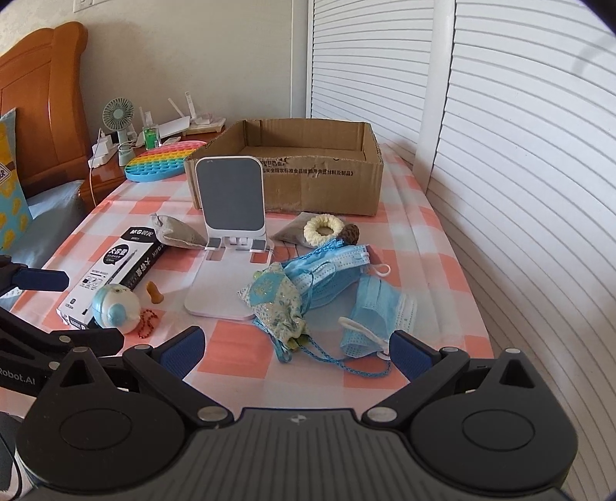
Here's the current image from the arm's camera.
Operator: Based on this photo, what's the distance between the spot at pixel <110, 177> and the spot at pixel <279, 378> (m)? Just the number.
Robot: 0.767
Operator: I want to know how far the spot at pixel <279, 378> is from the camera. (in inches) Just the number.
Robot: 7.8
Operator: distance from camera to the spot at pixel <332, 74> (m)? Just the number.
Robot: 0.775
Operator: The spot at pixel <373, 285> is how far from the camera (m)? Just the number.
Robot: 0.226
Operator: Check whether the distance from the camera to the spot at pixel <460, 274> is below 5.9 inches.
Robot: no
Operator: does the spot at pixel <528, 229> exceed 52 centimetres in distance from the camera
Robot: no
